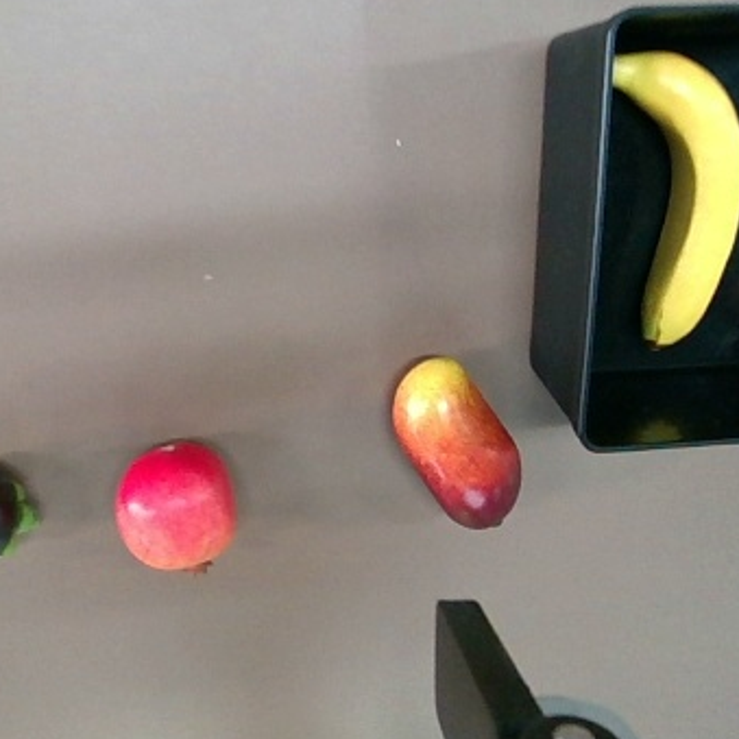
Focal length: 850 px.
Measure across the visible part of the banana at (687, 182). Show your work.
Actual size ≈ 16.6 cm
Edge pixels: (672, 53), (703, 315)
Size in the image = sqrt((703 - 672)^2 + (315 - 53)^2) = 264 px
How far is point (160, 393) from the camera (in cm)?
56.3
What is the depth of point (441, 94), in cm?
51.7
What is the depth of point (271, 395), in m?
0.568
